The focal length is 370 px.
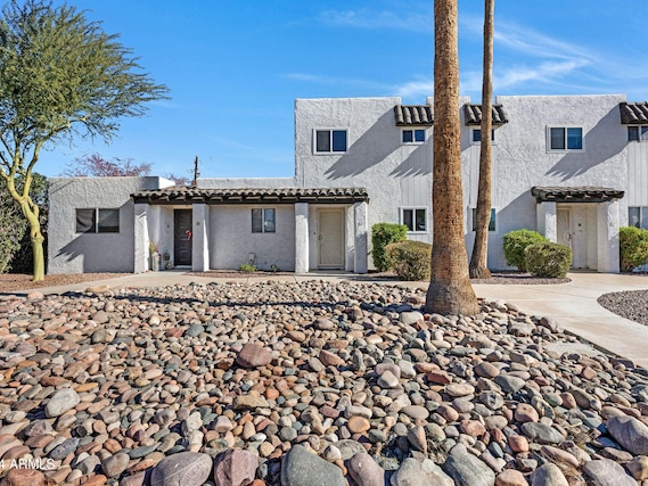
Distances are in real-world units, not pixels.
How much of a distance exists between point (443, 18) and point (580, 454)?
19.2 ft

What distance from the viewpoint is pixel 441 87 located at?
569cm

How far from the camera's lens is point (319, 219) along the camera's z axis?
15.6m

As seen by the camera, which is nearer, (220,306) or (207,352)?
(207,352)

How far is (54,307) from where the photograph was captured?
6.82 metres

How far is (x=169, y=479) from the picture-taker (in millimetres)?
2391

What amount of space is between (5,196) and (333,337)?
15619 millimetres

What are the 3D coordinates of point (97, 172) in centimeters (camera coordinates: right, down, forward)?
(-1901, -594, 3176)

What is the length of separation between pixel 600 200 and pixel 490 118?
6.21 meters

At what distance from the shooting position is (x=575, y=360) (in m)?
4.03

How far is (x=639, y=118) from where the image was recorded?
14.3 m

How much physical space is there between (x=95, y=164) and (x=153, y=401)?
34.4 metres

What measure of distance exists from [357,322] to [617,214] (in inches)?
558

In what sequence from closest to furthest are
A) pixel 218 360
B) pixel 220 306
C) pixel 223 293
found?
pixel 218 360
pixel 220 306
pixel 223 293

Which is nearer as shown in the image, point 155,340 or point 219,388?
point 219,388

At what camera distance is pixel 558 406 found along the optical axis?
10.2ft

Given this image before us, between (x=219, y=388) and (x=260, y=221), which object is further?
(x=260, y=221)

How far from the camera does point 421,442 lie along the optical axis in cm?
267

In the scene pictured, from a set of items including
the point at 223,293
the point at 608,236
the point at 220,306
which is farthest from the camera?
the point at 608,236

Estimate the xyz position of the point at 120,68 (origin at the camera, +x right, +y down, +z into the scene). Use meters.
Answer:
(-7.29, -6.25, 13.52)

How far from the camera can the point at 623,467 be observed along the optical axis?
2393mm

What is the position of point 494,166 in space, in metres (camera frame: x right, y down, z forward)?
(7.14, -3.19, 15.09)

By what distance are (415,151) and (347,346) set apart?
12441 mm
